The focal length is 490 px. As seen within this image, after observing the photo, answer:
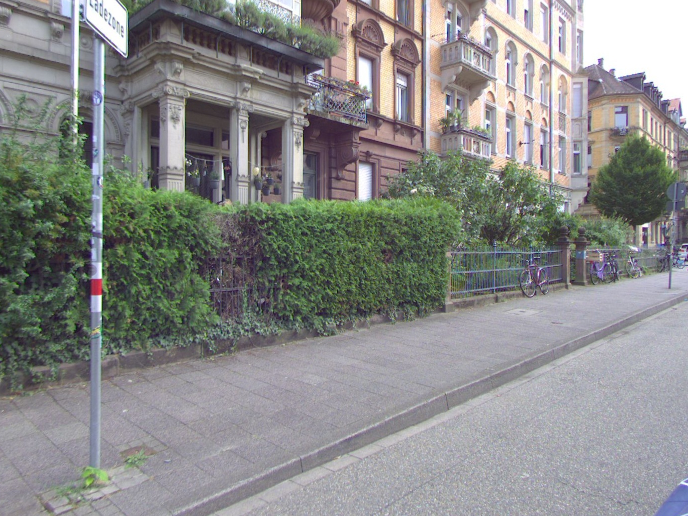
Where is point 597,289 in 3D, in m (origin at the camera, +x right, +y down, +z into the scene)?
(7.32, 0.87, 15.13)

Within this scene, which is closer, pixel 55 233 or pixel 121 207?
pixel 55 233

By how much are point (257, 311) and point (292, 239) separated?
3.55 ft

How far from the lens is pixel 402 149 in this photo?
19.6 meters

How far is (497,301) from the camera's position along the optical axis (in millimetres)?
11794

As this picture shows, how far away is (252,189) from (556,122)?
988 inches

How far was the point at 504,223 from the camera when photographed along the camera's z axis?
16.0m

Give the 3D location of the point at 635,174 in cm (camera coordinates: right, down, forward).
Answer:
(2005, -558, 3601)

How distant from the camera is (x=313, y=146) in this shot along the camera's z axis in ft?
51.9

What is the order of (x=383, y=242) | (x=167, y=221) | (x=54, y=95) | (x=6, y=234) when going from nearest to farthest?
(x=6, y=234) < (x=54, y=95) < (x=167, y=221) < (x=383, y=242)

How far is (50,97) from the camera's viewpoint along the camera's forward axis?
15.0 ft

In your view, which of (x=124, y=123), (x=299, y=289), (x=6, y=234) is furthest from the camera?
(x=124, y=123)

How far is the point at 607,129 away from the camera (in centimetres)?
5024

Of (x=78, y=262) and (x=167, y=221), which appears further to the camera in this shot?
(x=167, y=221)

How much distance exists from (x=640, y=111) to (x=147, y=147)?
5181 centimetres

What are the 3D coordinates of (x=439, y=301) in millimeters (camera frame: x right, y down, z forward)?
(1840, 805, 9890)

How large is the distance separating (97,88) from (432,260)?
7.45m

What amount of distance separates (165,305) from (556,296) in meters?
10.7

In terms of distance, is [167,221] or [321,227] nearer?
[167,221]

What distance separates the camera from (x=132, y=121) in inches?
427

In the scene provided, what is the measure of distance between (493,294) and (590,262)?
7.69 metres

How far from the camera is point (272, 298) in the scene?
22.3ft

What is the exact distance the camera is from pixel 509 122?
27.0 m
